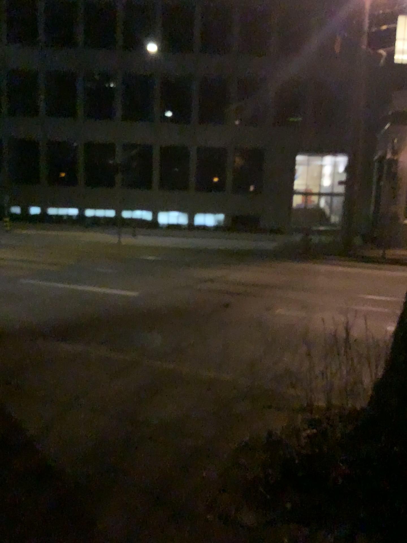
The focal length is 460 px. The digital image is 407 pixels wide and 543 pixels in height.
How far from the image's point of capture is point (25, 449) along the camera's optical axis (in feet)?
8.81

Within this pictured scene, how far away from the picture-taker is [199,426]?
10.0 ft

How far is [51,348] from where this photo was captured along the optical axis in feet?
16.2

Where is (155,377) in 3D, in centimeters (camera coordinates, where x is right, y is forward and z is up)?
(-43, 413, -101)

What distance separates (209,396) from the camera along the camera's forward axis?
3689 mm

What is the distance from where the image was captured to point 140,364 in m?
4.51

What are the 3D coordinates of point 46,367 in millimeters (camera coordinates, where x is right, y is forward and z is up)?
(-1467, 4297, -953)

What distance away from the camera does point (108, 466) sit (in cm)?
254

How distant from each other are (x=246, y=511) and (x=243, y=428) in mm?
885

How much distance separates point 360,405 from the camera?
2816 mm

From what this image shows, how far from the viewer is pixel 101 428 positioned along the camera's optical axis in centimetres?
299

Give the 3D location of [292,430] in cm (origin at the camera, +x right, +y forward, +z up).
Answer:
(55, 281, -101)

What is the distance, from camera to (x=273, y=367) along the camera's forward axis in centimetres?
470

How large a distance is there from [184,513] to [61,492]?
0.65m
